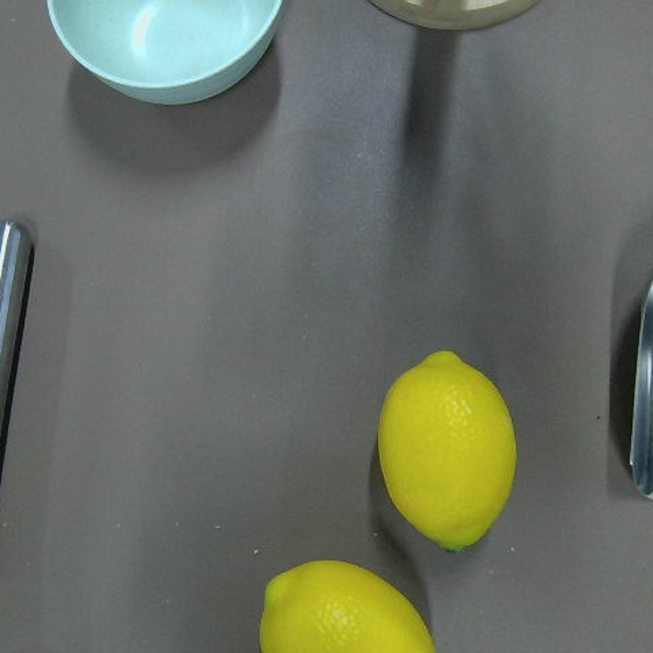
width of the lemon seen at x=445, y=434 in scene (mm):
73
